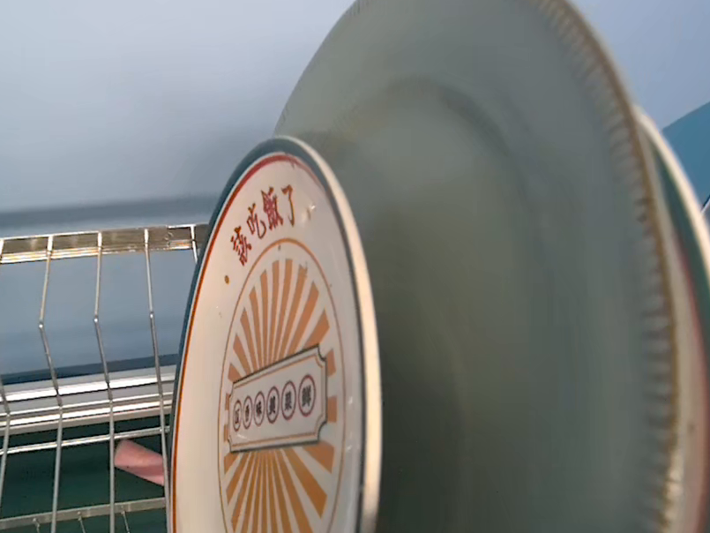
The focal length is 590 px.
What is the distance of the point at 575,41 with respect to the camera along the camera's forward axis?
0.121m

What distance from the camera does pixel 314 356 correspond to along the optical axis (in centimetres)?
15.0

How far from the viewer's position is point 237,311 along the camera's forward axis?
8.06 inches

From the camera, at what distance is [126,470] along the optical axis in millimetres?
523

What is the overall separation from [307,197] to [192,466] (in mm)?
119

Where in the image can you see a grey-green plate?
(500, 332)

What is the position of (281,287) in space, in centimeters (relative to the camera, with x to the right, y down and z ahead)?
(-2.3, 0.6, 17.5)

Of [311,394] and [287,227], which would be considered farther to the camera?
[287,227]

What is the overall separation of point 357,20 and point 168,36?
0.699ft

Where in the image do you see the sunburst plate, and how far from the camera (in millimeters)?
[270,439], 168 millimeters

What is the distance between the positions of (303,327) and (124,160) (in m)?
0.314

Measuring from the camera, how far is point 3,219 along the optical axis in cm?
41.1

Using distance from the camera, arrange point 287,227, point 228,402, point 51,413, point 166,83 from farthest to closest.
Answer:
point 51,413, point 166,83, point 228,402, point 287,227

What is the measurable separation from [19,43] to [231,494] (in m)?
0.302

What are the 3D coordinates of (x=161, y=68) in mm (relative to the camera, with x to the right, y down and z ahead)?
(-129, -122, 385)

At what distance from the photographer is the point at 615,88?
4.37 inches

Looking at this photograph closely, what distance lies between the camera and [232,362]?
8.03 inches

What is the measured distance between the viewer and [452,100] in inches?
6.56

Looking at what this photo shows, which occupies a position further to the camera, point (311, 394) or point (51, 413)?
point (51, 413)
